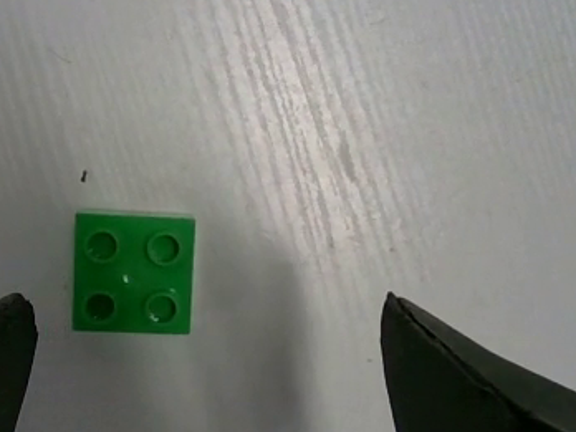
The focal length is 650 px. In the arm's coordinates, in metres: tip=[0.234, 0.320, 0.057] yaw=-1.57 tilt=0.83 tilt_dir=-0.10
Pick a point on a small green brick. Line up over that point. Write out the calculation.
Small green brick: pixel (131, 255)
Spot straight below the gripper: (198, 290)
Gap right in the picture ≈ -0.019 m
Gap up in the picture ≈ 0.011 m
Picture right, in the arm's axes = (cos(yaw), sin(yaw)) = (cos(-1.57), sin(-1.57)) = (0.001, -1.000)
Picture up, in the arm's axes = (-sin(yaw), cos(yaw)) = (1.000, 0.001)
Move = gap right × picture right + gap up × picture up = -0.019 × (0.001, -1.000) + 0.011 × (1.000, 0.001) = (0.011, 0.019) m
Goal = tip + move = (0.234, 0.320) + (0.011, 0.019) = (0.245, 0.339) m
Length of the move = √(0.011² + 0.019²) = 0.022 m
Lined up already (within 0.02 m)? 0.022 ≥ 0.02, so no
